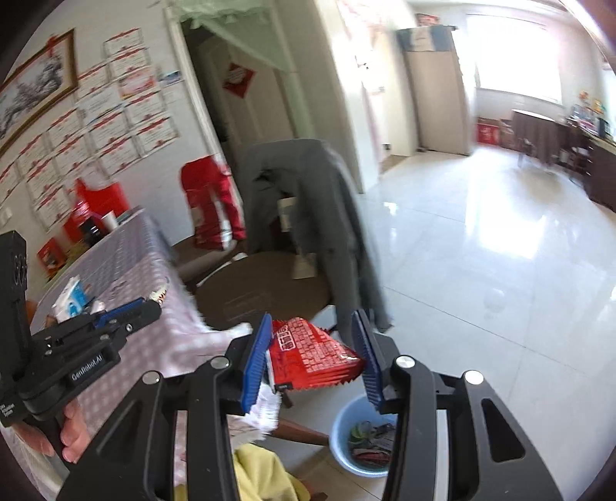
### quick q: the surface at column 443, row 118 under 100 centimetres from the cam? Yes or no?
No

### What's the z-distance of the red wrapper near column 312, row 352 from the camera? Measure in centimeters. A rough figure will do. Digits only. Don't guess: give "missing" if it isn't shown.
10

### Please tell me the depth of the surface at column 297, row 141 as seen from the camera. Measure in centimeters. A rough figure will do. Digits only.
56

